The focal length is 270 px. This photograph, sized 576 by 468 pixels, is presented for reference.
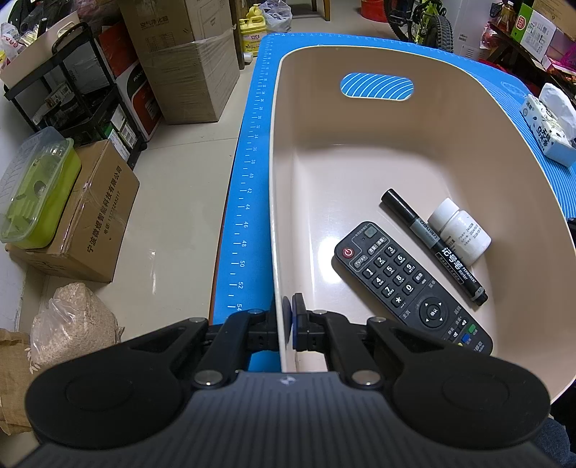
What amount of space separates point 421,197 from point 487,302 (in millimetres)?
130

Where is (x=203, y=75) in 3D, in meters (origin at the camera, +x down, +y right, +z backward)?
(-0.566, -0.301, -0.792)

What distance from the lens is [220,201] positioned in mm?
823

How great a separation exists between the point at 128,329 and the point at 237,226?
636 millimetres

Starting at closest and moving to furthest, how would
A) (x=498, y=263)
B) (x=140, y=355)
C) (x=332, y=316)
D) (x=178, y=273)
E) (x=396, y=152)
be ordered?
1. (x=140, y=355)
2. (x=332, y=316)
3. (x=498, y=263)
4. (x=396, y=152)
5. (x=178, y=273)

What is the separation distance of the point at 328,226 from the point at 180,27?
0.837m

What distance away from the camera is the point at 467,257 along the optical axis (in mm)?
203

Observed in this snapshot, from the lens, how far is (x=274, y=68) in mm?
383

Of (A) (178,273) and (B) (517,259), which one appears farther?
(A) (178,273)

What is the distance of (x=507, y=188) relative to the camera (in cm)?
17.3

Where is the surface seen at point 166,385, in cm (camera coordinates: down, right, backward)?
(3.6, -3.0, -5.2)

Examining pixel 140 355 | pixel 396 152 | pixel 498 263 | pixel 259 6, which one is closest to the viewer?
pixel 140 355

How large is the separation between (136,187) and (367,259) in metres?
0.898

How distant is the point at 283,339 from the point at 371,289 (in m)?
0.125

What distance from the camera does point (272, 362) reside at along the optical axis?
0.604 ft

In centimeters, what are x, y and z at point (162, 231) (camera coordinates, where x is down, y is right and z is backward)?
(-1.1, -39.9, -77.8)

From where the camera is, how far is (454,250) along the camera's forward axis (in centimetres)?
21.3

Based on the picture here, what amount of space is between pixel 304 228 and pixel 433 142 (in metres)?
0.192

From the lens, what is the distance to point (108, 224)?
685mm

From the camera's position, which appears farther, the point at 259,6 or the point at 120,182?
the point at 259,6

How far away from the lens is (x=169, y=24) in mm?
588

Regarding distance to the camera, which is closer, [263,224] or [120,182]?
[263,224]

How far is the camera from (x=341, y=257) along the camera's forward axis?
0.215 metres
